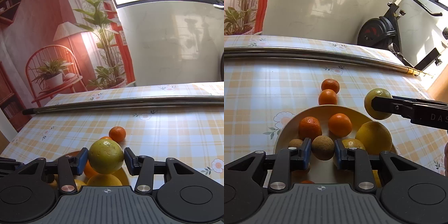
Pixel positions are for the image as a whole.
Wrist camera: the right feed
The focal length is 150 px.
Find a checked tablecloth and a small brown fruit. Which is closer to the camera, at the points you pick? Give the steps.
Checked tablecloth: at (234, 101), depth ≈ 23.3 cm
Small brown fruit: at (322, 147), depth ≈ 13.2 cm
Comparison: 13.2 < 23.3
Answer: small brown fruit
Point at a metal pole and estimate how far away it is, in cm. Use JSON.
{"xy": [284, 54], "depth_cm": 34.1}
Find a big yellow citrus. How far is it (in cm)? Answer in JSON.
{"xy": [373, 138], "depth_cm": 20.2}
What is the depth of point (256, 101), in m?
0.247
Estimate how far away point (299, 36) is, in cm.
139.2
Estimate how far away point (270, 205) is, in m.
0.048
